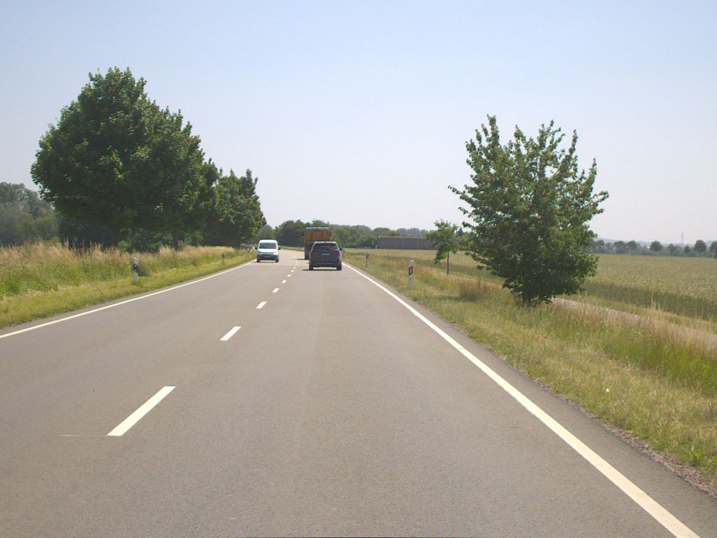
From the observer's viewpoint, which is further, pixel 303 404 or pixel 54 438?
pixel 303 404

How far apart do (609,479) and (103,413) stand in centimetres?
536

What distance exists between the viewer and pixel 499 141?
4647 centimetres

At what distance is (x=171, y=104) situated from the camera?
213 ft

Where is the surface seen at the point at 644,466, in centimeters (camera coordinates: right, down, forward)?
(200, 137, 1078)

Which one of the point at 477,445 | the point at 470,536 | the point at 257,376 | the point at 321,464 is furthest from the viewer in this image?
the point at 257,376

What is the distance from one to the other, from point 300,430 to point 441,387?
13.0 feet

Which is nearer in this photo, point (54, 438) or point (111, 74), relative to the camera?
point (54, 438)

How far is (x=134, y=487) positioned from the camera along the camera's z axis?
9678 millimetres

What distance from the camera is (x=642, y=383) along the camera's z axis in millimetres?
17807

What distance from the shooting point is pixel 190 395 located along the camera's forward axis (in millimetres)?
15514

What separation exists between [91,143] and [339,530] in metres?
57.2

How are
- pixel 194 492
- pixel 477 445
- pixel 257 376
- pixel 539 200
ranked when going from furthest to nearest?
pixel 539 200, pixel 257 376, pixel 477 445, pixel 194 492

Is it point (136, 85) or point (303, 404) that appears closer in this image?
point (303, 404)

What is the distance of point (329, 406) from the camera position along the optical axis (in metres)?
14.5

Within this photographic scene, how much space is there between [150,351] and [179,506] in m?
12.6

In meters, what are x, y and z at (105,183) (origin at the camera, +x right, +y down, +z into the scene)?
(-10.32, -3.45, 62.41)

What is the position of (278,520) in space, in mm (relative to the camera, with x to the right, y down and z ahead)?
(-442, 1381, 8507)

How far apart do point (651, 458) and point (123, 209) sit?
182 ft

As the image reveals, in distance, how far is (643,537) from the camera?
8187mm

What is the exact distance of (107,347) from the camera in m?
22.4

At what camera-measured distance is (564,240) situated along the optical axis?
4366cm

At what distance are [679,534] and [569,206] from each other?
3838 cm
